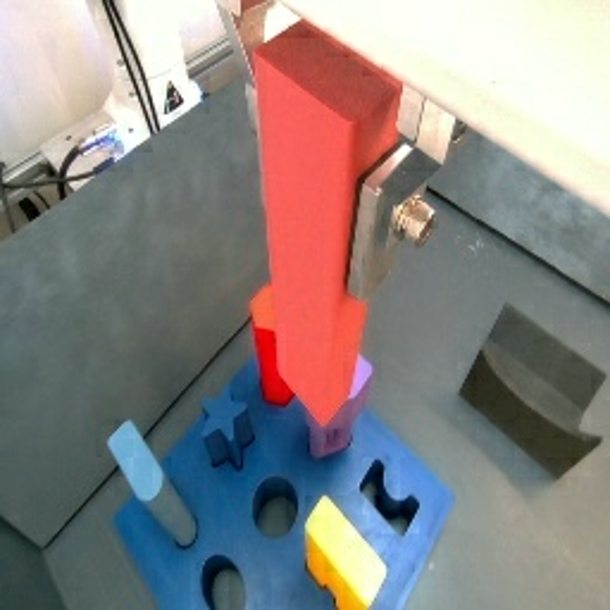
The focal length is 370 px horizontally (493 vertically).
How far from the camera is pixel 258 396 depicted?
0.40 m

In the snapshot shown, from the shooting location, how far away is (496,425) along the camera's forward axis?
16.95 inches

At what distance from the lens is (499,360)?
465 millimetres

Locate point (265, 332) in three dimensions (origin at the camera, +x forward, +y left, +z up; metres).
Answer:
(0.319, 0.027, -0.016)

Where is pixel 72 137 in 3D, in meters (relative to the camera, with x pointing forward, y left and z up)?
(0.690, 0.420, 0.239)

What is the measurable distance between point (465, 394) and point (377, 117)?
1.308 feet

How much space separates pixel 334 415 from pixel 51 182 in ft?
1.98

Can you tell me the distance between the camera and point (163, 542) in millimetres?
333

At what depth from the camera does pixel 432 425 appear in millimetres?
435

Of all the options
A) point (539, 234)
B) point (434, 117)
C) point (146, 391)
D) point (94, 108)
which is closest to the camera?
point (434, 117)

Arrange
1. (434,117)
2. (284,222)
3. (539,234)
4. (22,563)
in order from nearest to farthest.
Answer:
(434,117), (284,222), (22,563), (539,234)

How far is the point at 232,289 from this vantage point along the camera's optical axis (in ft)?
1.60

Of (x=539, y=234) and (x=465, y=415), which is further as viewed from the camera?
(x=539, y=234)

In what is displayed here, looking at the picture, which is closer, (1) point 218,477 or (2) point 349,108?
(2) point 349,108

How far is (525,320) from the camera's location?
45.7 cm

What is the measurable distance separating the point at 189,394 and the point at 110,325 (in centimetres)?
11.0

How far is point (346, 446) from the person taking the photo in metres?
0.37

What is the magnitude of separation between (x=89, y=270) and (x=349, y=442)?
0.990 ft

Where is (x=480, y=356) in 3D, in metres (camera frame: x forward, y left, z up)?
(0.401, -0.197, -0.039)

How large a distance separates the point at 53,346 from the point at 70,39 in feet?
2.02

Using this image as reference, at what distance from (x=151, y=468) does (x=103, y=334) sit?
188 millimetres

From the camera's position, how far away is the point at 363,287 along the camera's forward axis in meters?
0.14
